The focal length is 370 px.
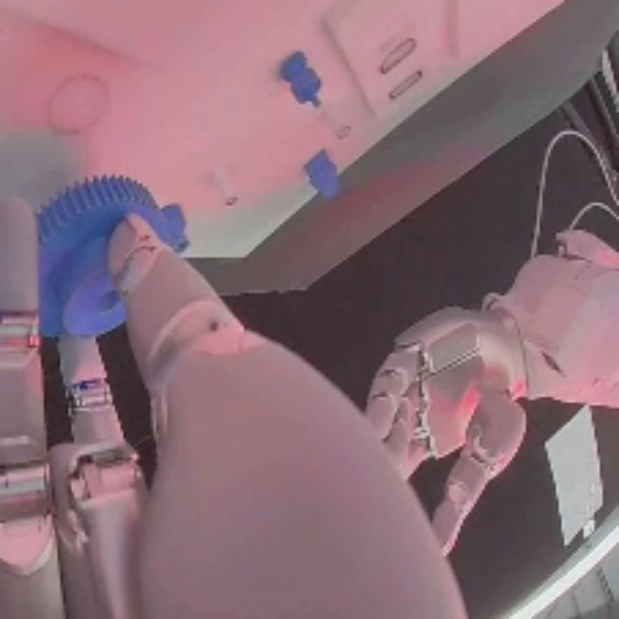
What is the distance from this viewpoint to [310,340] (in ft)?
3.23

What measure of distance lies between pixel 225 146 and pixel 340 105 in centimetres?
8.3

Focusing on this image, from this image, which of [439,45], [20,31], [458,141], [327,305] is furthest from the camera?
[327,305]

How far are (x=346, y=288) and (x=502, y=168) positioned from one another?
1.454ft

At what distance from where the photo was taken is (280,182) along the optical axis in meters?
0.28

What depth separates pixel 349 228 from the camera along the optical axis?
0.55 meters

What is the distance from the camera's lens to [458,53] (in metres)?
0.24

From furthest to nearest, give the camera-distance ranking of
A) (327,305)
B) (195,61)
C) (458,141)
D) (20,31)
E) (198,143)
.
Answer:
(327,305), (458,141), (198,143), (195,61), (20,31)

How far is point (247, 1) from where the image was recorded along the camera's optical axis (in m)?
0.12

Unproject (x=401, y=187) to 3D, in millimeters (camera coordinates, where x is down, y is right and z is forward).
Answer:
(-133, 128, 511)

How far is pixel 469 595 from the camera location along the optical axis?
95.2 centimetres

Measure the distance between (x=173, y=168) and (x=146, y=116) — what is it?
0.141 ft

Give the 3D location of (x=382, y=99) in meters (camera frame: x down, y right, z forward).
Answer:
(-0.110, 0.052, 0.240)

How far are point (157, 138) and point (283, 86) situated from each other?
69 mm

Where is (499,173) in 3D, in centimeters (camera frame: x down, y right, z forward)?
(-22.1, 38.5, 71.1)

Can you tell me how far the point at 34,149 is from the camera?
0.355 ft

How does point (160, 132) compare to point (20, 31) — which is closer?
point (20, 31)

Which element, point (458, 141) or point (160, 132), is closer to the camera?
point (160, 132)

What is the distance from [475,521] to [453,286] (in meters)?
0.57

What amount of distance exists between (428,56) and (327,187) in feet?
0.34

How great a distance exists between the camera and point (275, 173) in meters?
0.26

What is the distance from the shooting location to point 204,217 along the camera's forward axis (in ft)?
0.82
